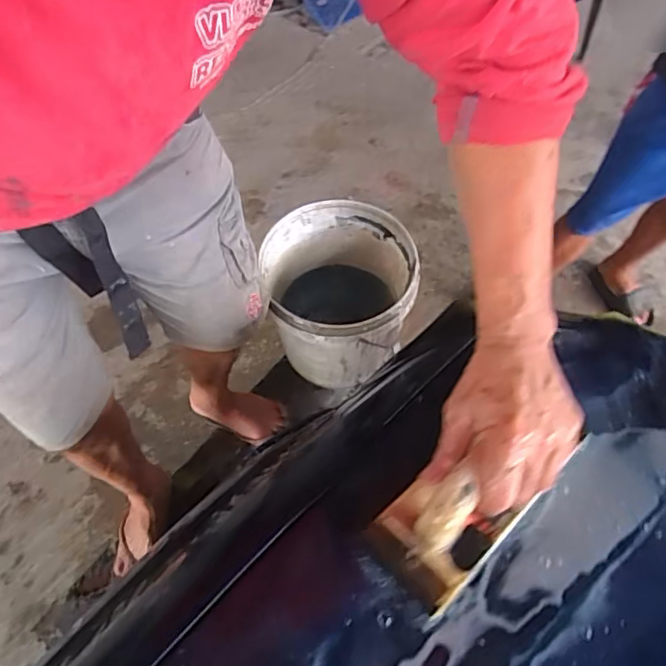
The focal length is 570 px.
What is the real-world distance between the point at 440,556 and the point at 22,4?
1.413 feet

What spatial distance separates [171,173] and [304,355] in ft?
2.035

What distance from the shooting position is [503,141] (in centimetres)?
41.6

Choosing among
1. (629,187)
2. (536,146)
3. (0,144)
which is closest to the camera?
(0,144)

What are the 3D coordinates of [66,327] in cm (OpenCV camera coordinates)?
(-32.4, -0.7, 69.5)

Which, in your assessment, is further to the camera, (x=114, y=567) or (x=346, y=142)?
(x=346, y=142)

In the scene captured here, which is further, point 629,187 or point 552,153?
point 629,187

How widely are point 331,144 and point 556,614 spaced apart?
244.5 cm

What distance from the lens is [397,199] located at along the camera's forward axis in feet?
7.857

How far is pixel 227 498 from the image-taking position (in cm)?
68.6

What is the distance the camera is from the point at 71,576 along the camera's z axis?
164.7cm

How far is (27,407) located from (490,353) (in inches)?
21.53

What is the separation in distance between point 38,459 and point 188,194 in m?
1.481

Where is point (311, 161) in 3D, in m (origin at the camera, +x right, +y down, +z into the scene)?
(-0.096, -0.754, 2.512)

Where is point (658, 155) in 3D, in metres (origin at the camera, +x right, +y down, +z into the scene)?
(0.759, -0.415, 1.335)

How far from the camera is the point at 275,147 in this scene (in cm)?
252.3

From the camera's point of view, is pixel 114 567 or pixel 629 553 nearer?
pixel 629 553

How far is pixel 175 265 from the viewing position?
71.4cm

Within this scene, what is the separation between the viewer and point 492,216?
0.448 metres

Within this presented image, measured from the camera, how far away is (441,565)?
444 millimetres

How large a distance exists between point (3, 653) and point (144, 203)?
158.2cm

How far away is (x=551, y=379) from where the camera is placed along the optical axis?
18.07 inches

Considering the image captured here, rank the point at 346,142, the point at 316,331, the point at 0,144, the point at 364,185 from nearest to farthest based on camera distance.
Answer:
the point at 0,144 → the point at 316,331 → the point at 364,185 → the point at 346,142
